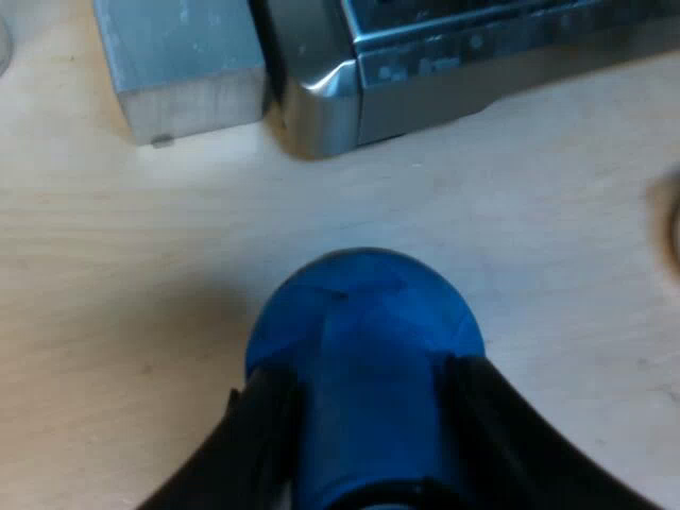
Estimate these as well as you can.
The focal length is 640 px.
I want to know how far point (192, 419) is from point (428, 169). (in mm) Around 143 millimeters, point to point.
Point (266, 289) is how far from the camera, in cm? Point (266, 289) sits about 26.2 centimeters away.
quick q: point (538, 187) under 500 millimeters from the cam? yes
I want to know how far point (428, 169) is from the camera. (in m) About 0.282 meters.
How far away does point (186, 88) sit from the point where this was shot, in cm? 22.2 centimeters from the camera.
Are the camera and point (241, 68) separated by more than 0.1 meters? yes
